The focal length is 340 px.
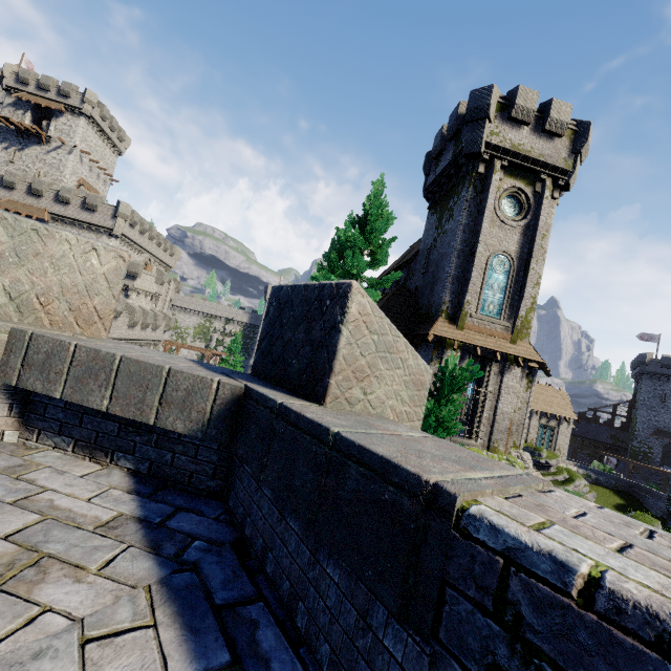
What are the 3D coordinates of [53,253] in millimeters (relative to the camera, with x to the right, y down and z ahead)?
(-2796, -817, 3332)

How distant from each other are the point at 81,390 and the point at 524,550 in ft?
10.9

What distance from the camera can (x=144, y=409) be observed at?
279 centimetres

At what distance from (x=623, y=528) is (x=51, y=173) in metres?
63.4

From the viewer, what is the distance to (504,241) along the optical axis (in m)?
19.6

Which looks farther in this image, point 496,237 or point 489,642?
point 496,237

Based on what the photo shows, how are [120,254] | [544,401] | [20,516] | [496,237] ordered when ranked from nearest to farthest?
[20,516] < [120,254] < [496,237] < [544,401]

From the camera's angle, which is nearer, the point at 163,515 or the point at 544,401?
the point at 163,515

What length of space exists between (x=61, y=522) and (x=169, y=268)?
65171 millimetres

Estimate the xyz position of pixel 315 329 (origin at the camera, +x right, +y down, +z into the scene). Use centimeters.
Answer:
(-17, -5, 277)

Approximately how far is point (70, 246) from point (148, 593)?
10.7 ft

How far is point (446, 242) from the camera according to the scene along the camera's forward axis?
2050 cm

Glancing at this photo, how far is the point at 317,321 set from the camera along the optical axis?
109 inches

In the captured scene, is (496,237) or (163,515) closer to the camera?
(163,515)

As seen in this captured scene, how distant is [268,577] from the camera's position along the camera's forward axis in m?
2.06

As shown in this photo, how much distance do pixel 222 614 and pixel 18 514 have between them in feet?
4.94

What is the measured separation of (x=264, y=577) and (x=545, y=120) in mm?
25421

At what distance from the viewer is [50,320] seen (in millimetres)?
3365

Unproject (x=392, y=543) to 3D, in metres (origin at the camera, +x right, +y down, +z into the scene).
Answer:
(0.23, 0.85, 1.37)

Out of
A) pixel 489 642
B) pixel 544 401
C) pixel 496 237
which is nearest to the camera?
pixel 489 642

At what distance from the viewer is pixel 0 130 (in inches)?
1758

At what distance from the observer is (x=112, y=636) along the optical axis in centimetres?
148

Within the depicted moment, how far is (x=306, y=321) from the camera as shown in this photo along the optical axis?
2.90 meters
